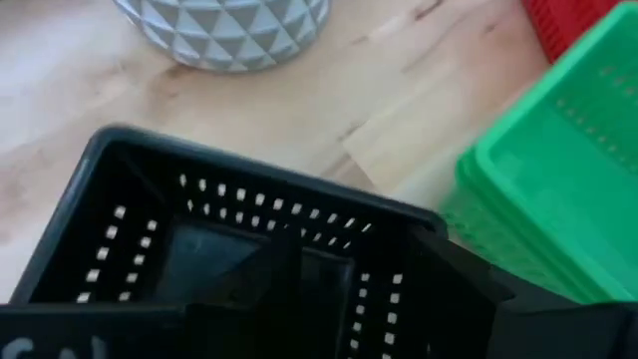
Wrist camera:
Q: Is it an upward or downward move in the gripper's image to point at the green basket at pixel (x=550, y=140)?
A: up
Q: Along the line the hand is pointing, how far ahead of the fingertips does the green basket at pixel (x=550, y=140) lie (inches)?
A: 3.4 inches
Q: Measure the gap from the fingertips to the black basket at pixel (x=171, y=207). In inches, please.
A: 3.2 inches
Q: Left or right of the claw is the green basket at pixel (x=550, y=140)?
A: right
